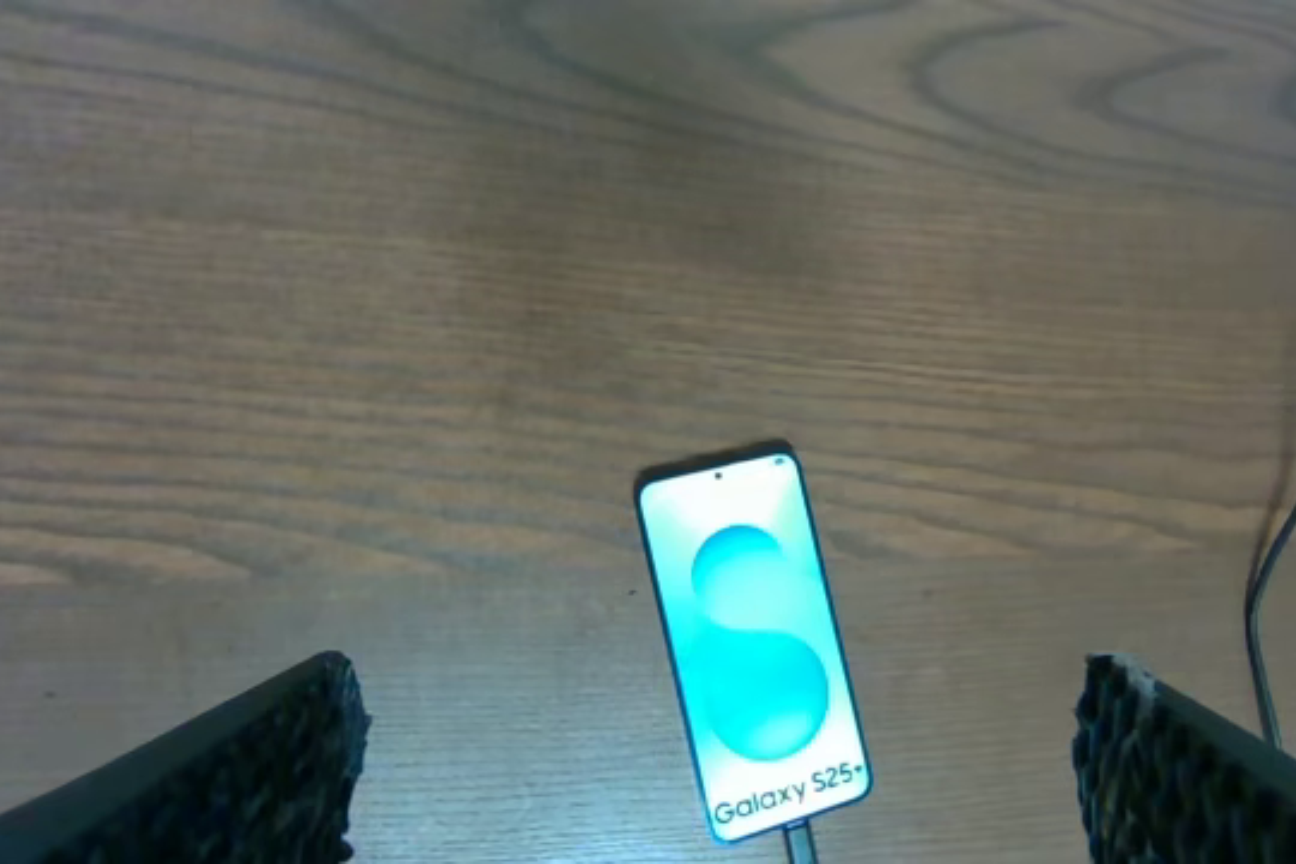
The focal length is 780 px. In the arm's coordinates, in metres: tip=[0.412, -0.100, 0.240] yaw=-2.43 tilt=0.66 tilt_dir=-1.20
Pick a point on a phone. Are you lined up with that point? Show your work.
Phone: pixel (726, 519)
Going straight down, the gripper lands at: (585, 600)
Offset right in the picture ≈ 0.058 m
Offset up in the picture ≈ 0.036 m
Picture right, in the arm's axes = (cos(yaw), sin(yaw)) = (cos(-2.43), sin(-2.43)) = (-0.757, -0.653)
Picture up, in the arm's axes = (-sin(yaw), cos(yaw)) = (0.653, -0.757)
Move = offset right × picture right + offset up × picture up = 0.058 × (-0.757, -0.653) + 0.036 × (0.653, -0.757) = (-0.020, -0.065) m
New position = tip + move = (0.412, -0.100) + (-0.020, -0.065) = (0.392, -0.165) m
Length of the move = √((-0.020)² + (-0.065)²) = 0.068 m
Lined up (within 0.02 m)? 0.068 ≥ 0.02, so no
